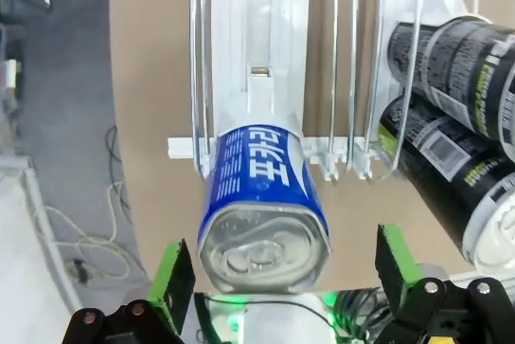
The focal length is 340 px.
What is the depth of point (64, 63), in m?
1.10
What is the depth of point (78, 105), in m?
1.16
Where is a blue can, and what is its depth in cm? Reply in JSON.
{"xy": [264, 232], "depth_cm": 12.0}
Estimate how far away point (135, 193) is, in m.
0.27
